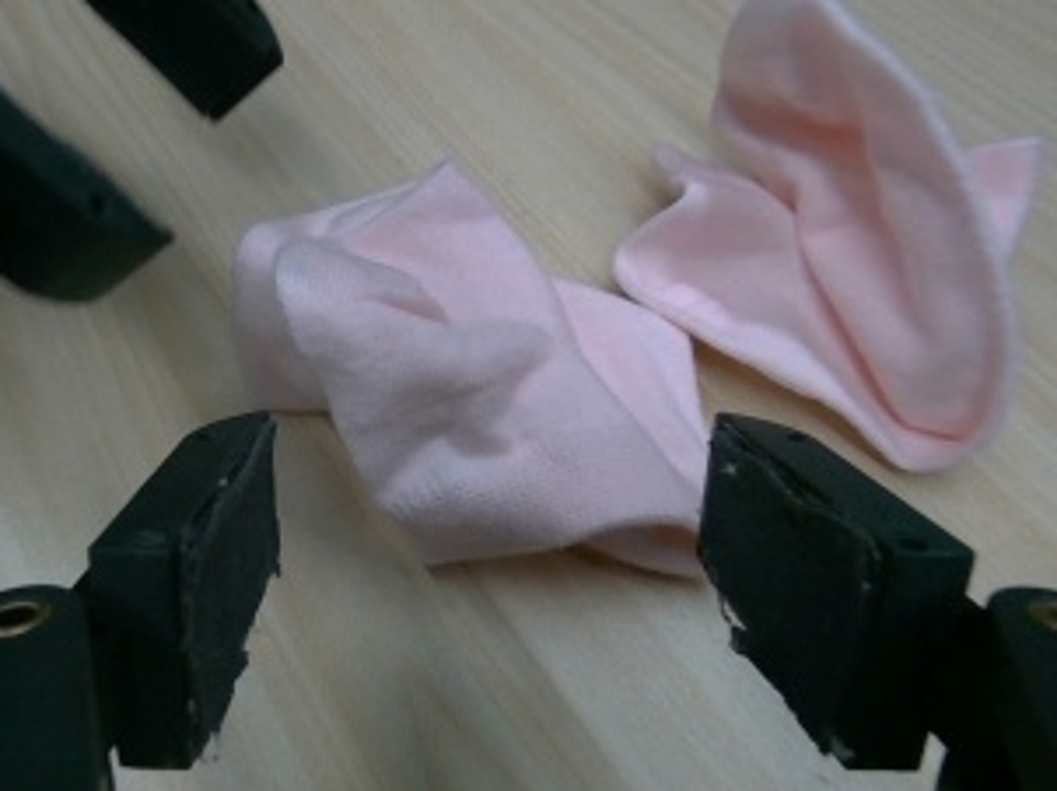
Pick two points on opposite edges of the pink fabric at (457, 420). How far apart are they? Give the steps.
Real span ≈ 5.1 cm
Edges: (390, 513), (560, 281)
Apparent span = √((560 − 390)² + (513 − 281)²) = 288 px
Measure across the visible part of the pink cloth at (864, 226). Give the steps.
Real span ≈ 6.3 cm
Edges: (771, 376), (936, 112)
Apparent span = √((936 − 771)² + (376 − 112)²) = 311 px
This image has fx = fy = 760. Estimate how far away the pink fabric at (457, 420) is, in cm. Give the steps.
Distance = focal length × real span ÷ apparent span = 760 × 5.1 ÷ 288 = 13.5 cm
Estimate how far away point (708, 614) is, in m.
0.143
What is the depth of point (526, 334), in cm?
12.3
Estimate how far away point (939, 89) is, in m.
0.224
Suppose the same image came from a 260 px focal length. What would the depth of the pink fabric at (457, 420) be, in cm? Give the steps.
Distance = focal length × real span ÷ apparent span = 260 × 5.1 ÷ 288 = 4.6 cm
